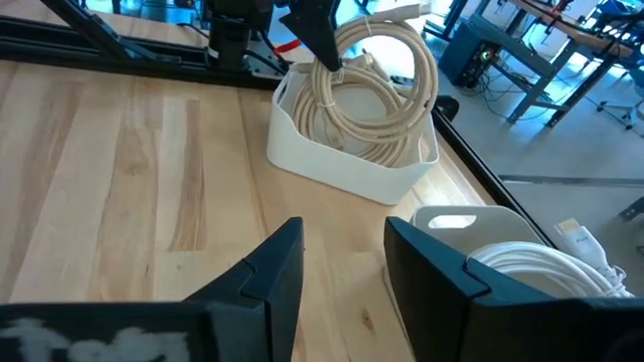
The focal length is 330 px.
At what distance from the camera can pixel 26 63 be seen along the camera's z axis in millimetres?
390

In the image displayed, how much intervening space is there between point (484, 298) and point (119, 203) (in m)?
0.319

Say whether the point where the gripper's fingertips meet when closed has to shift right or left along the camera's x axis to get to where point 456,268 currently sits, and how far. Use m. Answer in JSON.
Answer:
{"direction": "right", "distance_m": 0.020}

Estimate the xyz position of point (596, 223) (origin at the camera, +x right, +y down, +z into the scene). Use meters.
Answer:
(1.953, 0.308, 2.299)

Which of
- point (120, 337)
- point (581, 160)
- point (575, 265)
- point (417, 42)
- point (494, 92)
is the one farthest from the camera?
point (494, 92)

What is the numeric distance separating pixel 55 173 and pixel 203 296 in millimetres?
327

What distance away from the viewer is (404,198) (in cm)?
42.8

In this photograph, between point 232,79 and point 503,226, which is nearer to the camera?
point 503,226

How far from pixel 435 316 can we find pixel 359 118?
0.333 m

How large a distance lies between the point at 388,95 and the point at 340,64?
0.065 m

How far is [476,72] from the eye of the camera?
3.280 m

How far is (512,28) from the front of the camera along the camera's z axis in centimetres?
325.8

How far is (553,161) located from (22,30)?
10.967 ft

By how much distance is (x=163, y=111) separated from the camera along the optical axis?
0.404 metres

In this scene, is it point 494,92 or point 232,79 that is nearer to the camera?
point 232,79

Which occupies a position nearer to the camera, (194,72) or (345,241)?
(345,241)

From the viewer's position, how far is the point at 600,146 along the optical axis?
3.320 metres

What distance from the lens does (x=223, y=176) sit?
0.360m

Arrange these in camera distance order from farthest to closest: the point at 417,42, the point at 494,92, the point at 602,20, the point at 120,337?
1. the point at 494,92
2. the point at 602,20
3. the point at 417,42
4. the point at 120,337

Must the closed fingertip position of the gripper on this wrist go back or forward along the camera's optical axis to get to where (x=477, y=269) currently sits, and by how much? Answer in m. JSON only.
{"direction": "back", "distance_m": 0.037}

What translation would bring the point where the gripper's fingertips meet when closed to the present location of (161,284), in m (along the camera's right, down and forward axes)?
(-0.137, 0.064, 0.150)

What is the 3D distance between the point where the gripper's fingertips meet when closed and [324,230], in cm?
24.2

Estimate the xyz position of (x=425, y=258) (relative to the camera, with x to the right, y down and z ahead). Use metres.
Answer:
(0.026, 0.019, 0.081)

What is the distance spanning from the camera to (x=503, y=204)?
0.477 m

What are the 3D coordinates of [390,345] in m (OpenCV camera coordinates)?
(0.061, 0.142, 0.282)

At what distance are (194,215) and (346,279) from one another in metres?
0.158

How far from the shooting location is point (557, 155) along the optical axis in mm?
2881
